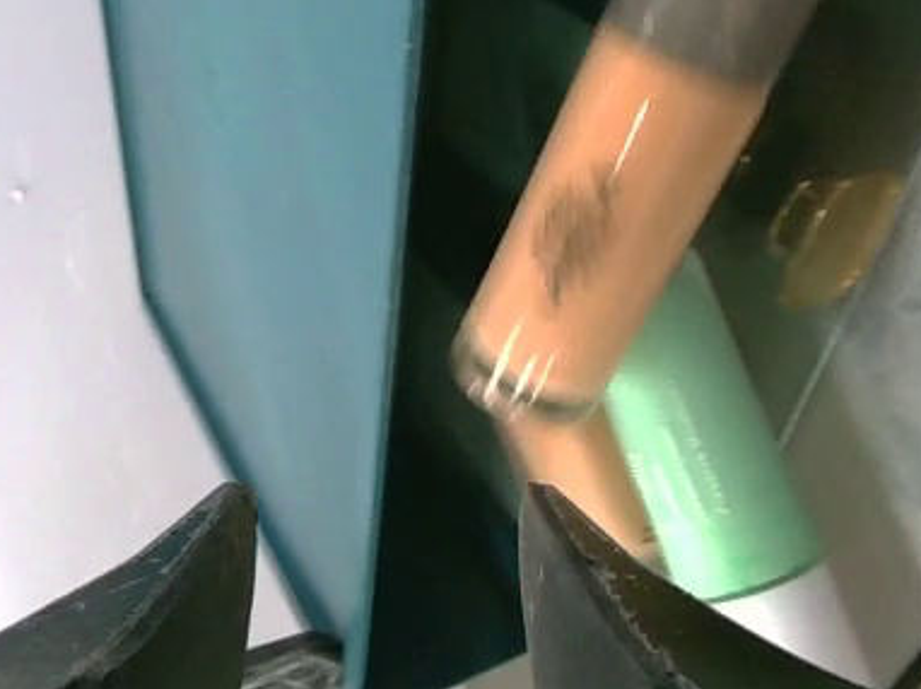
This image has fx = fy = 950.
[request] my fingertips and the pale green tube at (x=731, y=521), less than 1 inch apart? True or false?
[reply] false
